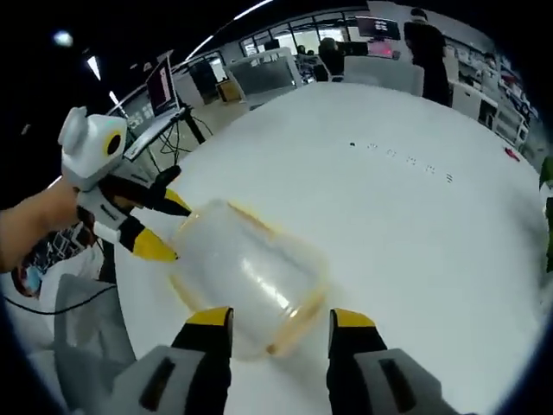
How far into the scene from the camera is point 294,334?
165mm

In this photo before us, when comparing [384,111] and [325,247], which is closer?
[325,247]

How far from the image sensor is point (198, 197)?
36.5 centimetres

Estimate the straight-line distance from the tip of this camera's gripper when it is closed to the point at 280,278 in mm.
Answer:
82

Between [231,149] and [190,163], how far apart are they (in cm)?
15.0

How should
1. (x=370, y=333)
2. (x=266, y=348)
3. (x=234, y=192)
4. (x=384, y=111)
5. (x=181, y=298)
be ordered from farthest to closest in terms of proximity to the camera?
(x=384, y=111)
(x=234, y=192)
(x=181, y=298)
(x=266, y=348)
(x=370, y=333)

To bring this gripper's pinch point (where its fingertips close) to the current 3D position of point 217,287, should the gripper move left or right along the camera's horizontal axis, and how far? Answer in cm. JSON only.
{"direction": "left", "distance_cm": 9.2}

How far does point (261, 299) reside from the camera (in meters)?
0.200

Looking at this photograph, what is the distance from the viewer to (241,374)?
0.148 metres

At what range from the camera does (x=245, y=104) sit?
1085 mm

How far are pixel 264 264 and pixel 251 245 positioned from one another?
37 mm

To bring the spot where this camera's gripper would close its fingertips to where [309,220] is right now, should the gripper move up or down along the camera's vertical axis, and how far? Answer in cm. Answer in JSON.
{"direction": "up", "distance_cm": 5.7}

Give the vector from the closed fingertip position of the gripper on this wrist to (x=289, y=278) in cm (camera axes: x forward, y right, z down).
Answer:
(7.7, 0.3, 1.2)

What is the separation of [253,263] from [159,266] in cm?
20.0

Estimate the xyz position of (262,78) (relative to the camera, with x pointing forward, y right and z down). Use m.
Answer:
(0.906, -0.096, -0.919)

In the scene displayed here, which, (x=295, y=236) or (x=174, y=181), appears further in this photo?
(x=174, y=181)

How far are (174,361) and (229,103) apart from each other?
456.9cm

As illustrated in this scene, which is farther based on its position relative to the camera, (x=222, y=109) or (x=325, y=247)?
(x=222, y=109)

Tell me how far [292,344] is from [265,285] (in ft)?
0.255

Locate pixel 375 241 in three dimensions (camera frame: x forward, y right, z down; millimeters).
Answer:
(196, 118, 25)

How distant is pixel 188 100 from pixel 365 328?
17.645 feet

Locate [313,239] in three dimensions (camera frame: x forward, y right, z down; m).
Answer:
(0.226, 0.045, 0.024)

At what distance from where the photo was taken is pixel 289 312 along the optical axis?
0.595ft

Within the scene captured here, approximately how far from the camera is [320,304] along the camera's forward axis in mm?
176

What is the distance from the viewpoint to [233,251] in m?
0.253

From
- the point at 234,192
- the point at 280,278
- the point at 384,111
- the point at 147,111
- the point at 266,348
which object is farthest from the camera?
the point at 147,111

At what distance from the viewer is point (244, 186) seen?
332mm
